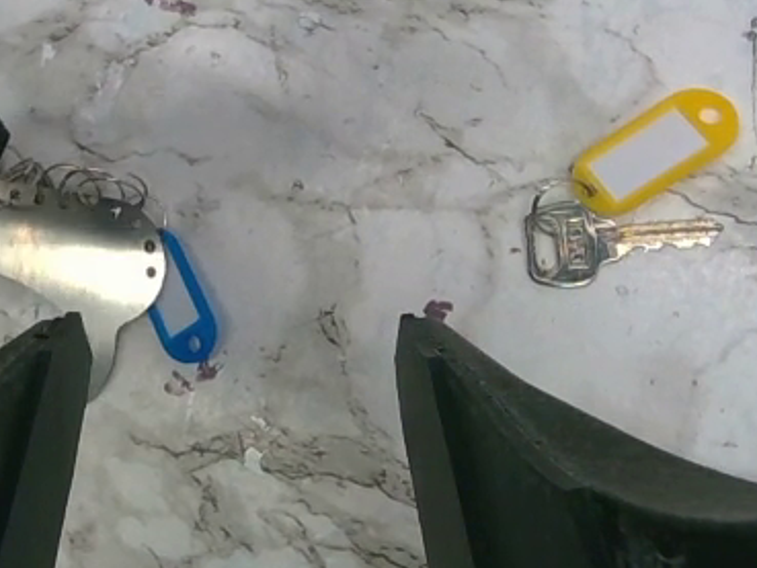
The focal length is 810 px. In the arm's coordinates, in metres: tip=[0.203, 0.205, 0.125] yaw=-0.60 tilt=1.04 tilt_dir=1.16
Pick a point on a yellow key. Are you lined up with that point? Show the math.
Yellow key: at (688, 130)
Where the gripper would land if it went straight down: (361, 343)
Error right in the picture: about 0.098 m
Error up in the picture: about 0.059 m
Picture right, in the arm's axes = (cos(yaw), sin(yaw)) = (cos(-0.60), sin(-0.60)) = (0.825, -0.565)
Picture up, in the arm's axes = (-sin(yaw), cos(yaw)) = (0.565, 0.825)
Move = error right * picture right + error up * picture up = 0.098 * (0.825, -0.565) + 0.059 * (0.565, 0.825) = (0.114, -0.007) m
New position = tip + move = (0.203, 0.205) + (0.114, -0.007) = (0.317, 0.198) m
Length of the move = sqrt(0.114^2 + (-0.007)^2) = 0.114 m
Lined up (within 0.02 m)? 0.114 >= 0.02, so no
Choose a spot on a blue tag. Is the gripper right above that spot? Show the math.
Blue tag: at (183, 318)
Where the gripper would land if it went straight down: (361, 343)
Error right in the picture: about -0.060 m
Error up in the picture: about 0.010 m
Picture right, in the arm's axes = (cos(yaw), sin(yaw)) = (cos(-0.60), sin(-0.60)) = (0.825, -0.565)
Picture up, in the arm's axes = (-sin(yaw), cos(yaw)) = (0.565, 0.825)
Move = error right * picture right + error up * picture up = -0.060 * (0.825, -0.565) + 0.010 * (0.565, 0.825) = (-0.044, 0.042) m
New position = tip + move = (0.203, 0.205) + (-0.044, 0.042) = (0.159, 0.247) m
Length of the move = sqrt((-0.044)^2 + 0.042^2) = 0.061 m
Lined up (within 0.02 m)? 0.061 >= 0.02, so no
